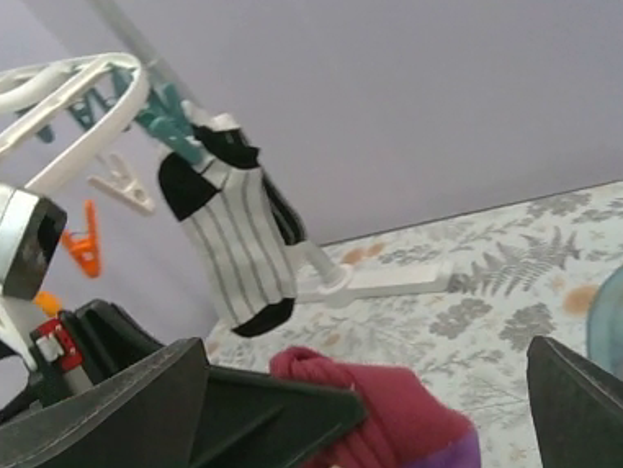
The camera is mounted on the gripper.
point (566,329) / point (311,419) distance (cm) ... 40.7
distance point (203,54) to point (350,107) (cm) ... 21.6
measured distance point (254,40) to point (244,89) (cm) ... 8.3
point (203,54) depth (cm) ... 89.4
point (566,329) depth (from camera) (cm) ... 59.0
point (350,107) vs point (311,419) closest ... point (311,419)
